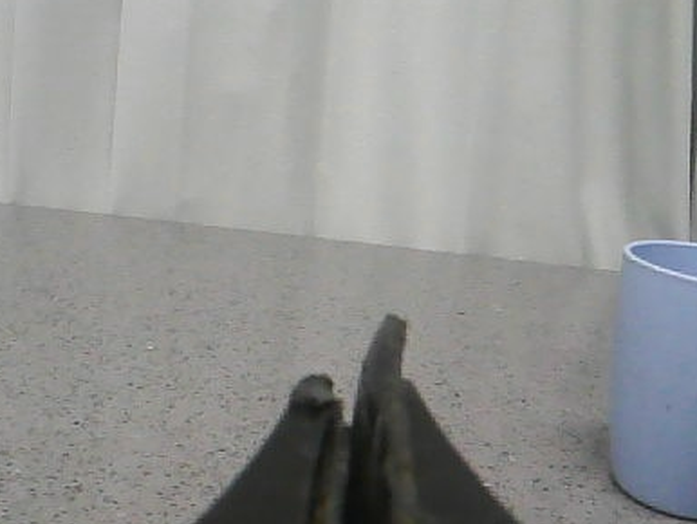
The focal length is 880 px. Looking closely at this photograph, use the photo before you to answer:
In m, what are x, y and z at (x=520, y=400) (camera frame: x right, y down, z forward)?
(0.095, 0.076, 0.487)

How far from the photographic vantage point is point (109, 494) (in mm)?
349

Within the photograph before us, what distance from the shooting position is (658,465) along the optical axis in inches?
14.68

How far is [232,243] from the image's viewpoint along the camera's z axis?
75.1 centimetres

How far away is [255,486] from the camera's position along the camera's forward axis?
0.279 ft

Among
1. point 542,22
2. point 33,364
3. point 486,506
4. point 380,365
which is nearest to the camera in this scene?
point 486,506

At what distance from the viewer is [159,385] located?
17.88 inches

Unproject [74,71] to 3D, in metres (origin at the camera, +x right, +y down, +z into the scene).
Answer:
(-0.233, -0.163, 0.759)

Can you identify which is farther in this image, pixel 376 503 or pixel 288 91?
pixel 288 91

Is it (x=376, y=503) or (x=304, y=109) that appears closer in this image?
(x=376, y=503)

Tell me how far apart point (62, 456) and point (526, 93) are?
0.53m

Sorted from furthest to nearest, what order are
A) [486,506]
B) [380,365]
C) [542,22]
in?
[542,22], [380,365], [486,506]

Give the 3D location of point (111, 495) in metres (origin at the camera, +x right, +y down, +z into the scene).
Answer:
(-0.091, 0.090, 0.347)

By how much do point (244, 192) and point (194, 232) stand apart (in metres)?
0.06

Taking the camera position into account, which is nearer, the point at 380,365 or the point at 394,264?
the point at 380,365

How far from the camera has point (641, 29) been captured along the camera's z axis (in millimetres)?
739

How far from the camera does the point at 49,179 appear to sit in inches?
31.04

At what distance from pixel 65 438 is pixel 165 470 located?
5.1cm

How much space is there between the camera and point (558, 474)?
15.99 inches

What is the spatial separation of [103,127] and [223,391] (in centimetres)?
39.6

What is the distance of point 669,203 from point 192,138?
425 mm

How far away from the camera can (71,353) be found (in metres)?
0.48

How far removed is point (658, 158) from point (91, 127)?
0.49 meters
